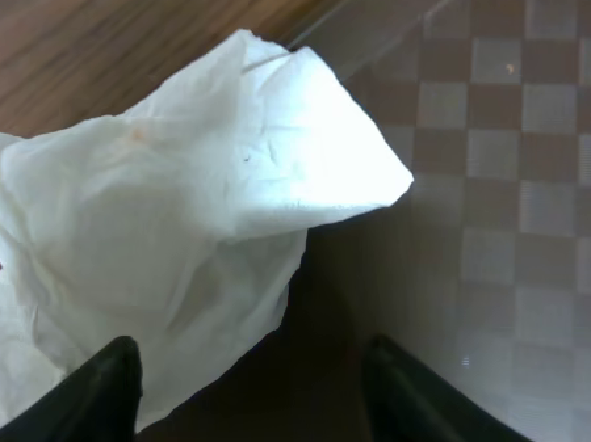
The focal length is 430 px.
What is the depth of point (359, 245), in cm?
11.0
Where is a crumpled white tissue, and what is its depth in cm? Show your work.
Pixel: (183, 219)
Edge pixels: (104, 115), (211, 382)
Apparent span = sqrt((211 - 104)**2 + (382 - 115)**2) = 288 px
Actual span ~ 6.4 cm
Distance from the camera = focal length * actual span / apparent span = 430 * 6.4 / 288 = 9.6 cm
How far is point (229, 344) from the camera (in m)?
0.097
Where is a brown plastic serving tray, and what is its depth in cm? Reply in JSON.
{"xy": [539, 167], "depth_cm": 10.5}
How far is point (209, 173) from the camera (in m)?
0.096
